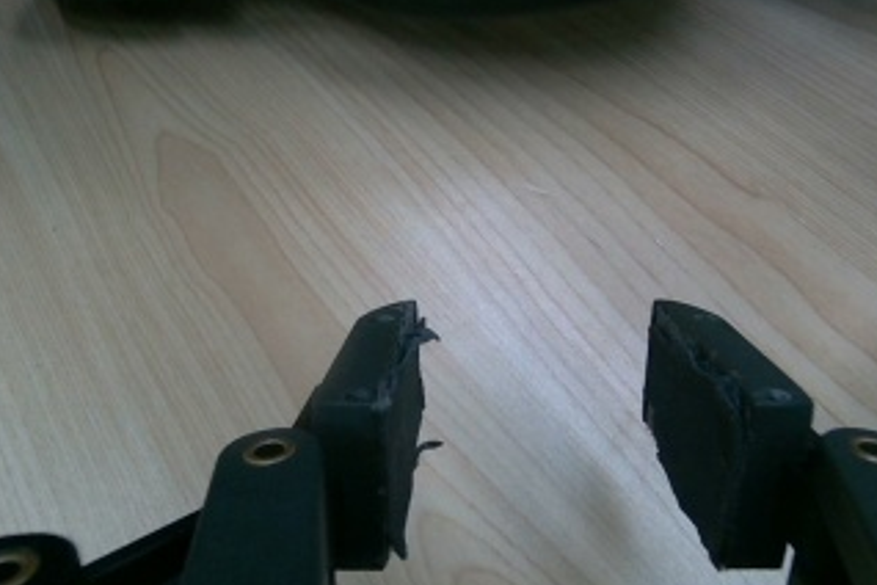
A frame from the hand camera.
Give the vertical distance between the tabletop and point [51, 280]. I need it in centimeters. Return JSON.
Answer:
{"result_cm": 0}
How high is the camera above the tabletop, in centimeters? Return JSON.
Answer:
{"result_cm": 14}
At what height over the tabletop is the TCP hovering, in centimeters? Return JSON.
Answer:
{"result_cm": 4}
